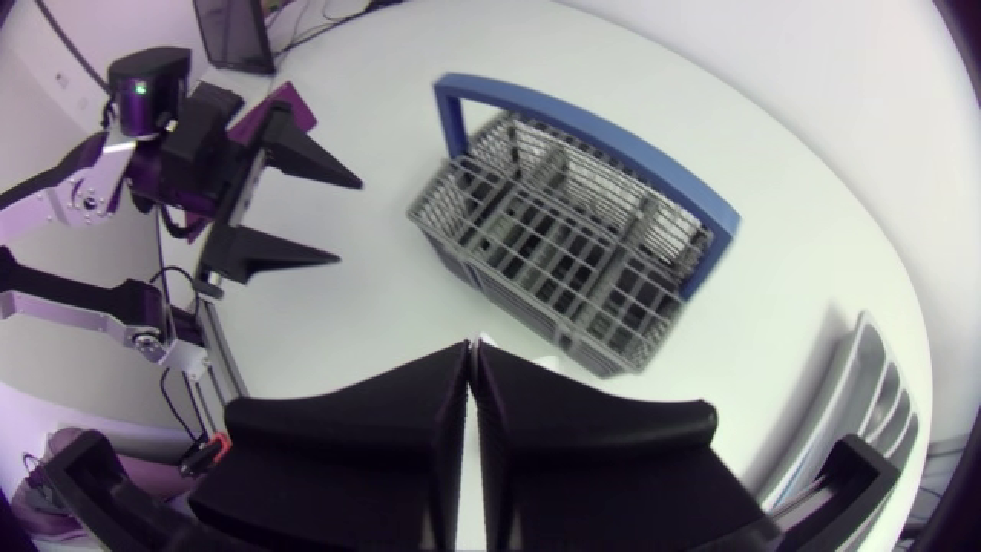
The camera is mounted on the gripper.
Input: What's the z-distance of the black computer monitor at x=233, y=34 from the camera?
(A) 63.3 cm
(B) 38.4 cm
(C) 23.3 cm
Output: A
